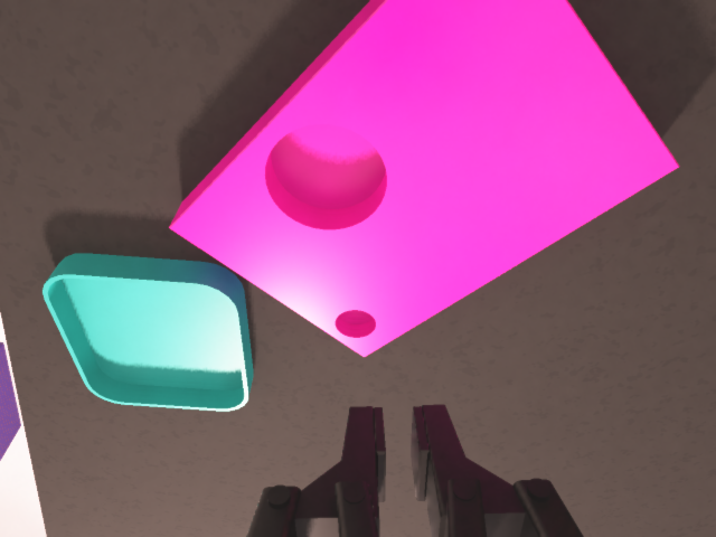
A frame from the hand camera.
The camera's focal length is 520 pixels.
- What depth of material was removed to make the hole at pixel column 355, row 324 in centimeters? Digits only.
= 0.9
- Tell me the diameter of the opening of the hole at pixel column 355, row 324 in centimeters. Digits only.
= 2.1
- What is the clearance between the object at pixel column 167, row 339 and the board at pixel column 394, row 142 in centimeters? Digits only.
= 1.9
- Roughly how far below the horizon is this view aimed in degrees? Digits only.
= 48
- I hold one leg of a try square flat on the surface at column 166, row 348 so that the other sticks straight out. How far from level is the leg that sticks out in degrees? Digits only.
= 90
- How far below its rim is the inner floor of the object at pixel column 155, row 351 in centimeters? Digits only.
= 1.4
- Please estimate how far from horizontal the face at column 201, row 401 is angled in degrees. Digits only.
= 90
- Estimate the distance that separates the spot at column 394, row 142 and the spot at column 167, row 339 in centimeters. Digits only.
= 18.7
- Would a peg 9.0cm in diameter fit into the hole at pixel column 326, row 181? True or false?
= false
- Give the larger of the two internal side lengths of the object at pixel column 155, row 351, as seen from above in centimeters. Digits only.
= 10.6
